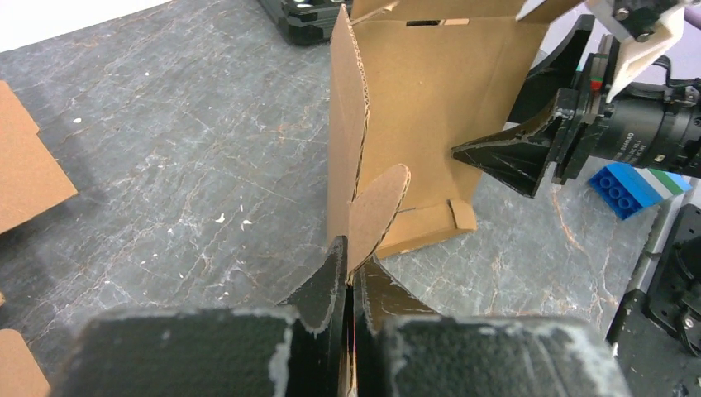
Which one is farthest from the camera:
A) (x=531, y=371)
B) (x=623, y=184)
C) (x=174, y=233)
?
(x=623, y=184)

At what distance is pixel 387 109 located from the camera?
0.909ft

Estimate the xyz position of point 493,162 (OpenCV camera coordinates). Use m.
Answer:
(0.118, -0.032, 0.306)

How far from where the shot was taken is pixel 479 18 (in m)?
0.25

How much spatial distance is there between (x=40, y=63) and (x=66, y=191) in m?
0.25

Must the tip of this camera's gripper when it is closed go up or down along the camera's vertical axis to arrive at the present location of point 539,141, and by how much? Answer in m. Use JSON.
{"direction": "up", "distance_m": 0.060}

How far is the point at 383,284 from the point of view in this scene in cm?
9.3

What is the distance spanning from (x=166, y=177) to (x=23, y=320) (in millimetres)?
160

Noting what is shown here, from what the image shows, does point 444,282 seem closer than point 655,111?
No

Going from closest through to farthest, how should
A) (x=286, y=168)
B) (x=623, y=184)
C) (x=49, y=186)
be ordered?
(x=49, y=186), (x=286, y=168), (x=623, y=184)

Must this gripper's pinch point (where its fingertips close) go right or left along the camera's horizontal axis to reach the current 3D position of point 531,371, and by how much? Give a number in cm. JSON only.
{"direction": "right", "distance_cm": 1.7}

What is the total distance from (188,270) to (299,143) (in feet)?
0.60

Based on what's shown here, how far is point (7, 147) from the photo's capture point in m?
0.28

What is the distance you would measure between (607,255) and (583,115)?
261mm

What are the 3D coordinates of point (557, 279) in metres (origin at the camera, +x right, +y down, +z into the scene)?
(0.212, 0.085, 0.374)

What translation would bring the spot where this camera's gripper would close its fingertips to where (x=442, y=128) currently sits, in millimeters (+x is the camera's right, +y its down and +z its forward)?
(77, -80, 159)

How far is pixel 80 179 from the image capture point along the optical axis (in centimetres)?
34.8

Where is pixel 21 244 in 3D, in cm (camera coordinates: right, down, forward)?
(-29.0, 3.9, 30.6)

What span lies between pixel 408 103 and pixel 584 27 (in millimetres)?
133

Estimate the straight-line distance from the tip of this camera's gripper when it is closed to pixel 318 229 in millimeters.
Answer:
215

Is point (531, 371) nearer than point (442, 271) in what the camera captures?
Yes

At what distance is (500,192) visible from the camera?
42.7 centimetres

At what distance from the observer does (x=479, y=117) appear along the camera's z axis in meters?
0.31

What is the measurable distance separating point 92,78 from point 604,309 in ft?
2.06

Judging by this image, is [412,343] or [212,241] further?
[212,241]

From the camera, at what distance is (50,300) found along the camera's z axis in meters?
0.29

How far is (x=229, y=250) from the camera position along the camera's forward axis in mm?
334
